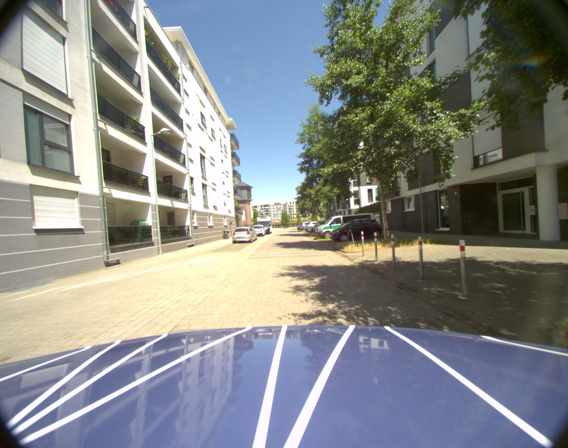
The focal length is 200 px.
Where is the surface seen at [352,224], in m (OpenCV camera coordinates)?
(4.85, -0.09, 14.47)

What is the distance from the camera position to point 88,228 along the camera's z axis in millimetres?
7695

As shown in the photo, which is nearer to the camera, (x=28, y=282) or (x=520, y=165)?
(x=28, y=282)

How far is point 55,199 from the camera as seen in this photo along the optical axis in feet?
22.2

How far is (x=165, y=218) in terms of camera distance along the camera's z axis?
1605cm

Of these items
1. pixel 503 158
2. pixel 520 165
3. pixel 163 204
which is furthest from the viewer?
pixel 163 204

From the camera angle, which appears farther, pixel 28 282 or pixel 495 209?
pixel 495 209

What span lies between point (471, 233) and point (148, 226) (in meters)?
18.8

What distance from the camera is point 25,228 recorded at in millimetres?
5825

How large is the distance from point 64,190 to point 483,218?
789 inches

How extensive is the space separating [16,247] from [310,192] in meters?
19.0

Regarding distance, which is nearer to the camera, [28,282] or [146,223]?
[28,282]

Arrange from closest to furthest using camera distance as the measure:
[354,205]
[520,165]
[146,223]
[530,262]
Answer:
[530,262]
[520,165]
[146,223]
[354,205]

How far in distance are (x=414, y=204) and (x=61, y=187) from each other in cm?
2052

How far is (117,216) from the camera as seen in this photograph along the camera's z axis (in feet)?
35.8

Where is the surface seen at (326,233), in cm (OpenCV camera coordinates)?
(352, 60, 1706)

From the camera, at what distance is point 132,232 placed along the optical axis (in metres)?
9.97

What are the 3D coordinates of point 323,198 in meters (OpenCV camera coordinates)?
(3.88, -2.83, 20.16)

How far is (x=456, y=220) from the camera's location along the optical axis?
12162 millimetres

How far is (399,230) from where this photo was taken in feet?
60.0

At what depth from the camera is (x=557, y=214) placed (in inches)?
348

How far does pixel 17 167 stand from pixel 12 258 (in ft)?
8.53

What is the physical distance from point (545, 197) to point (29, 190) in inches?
722
